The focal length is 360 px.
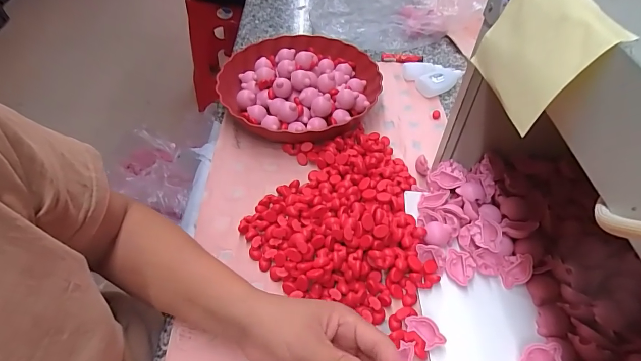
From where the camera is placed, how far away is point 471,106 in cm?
37.5

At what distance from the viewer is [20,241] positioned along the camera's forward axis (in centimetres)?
22.0

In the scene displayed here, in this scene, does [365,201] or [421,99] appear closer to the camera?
[365,201]

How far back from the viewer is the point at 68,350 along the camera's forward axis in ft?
0.78

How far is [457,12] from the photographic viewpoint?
65.4cm

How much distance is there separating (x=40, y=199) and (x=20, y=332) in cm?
9.2

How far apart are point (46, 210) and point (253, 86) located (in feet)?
1.18

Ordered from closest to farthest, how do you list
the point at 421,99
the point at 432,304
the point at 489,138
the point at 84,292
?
the point at 84,292
the point at 432,304
the point at 489,138
the point at 421,99

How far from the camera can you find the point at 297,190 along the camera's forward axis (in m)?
0.46

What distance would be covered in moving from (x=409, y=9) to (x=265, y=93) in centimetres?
34.7

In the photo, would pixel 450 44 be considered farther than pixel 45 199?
Yes

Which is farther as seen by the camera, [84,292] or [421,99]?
[421,99]

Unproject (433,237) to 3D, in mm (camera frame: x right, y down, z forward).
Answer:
(124, 63, 395)

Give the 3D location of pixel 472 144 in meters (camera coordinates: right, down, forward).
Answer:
(0.177, -0.042, 0.421)

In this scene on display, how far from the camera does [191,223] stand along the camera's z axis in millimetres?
441

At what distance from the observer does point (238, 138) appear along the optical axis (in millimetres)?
529

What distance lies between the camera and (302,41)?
2.067 ft

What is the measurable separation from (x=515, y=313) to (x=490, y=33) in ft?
0.86

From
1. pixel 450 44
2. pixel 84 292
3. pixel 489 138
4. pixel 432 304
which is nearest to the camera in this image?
pixel 84 292

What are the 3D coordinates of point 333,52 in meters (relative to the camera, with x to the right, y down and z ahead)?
(0.022, -0.218, 0.615)

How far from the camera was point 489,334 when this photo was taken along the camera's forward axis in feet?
1.14

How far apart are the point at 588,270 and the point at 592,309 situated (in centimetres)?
4.6

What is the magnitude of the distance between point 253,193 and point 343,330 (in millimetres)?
229
